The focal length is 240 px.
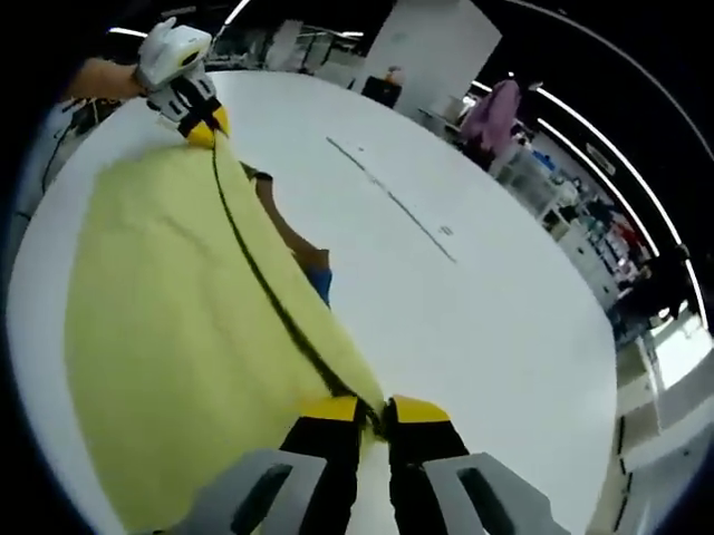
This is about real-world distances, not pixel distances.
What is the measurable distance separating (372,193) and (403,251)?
9.3cm

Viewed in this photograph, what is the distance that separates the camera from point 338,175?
25.9cm

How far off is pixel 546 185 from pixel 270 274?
7.071 ft

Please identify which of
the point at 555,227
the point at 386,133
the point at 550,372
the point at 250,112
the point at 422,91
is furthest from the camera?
the point at 422,91

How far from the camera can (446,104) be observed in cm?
179.0

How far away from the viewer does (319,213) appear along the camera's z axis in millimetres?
202

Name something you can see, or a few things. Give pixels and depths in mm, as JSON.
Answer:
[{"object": "brown template", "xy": [292, 240], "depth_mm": 165}]

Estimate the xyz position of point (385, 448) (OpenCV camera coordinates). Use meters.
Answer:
(0.008, 0.088, 0.107)

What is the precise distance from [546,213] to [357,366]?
82.36 inches

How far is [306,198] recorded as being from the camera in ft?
0.682

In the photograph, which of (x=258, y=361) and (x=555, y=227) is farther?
(x=555, y=227)

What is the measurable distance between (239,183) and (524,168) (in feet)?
7.359

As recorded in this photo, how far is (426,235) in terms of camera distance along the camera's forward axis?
246 mm

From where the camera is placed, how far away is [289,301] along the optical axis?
0.424 feet

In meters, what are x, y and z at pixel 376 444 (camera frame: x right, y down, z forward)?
(0.003, 0.085, 0.107)

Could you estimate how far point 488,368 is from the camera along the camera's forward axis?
16.7 cm

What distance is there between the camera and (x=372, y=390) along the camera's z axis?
0.358 feet

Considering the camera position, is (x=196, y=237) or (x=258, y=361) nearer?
(x=258, y=361)
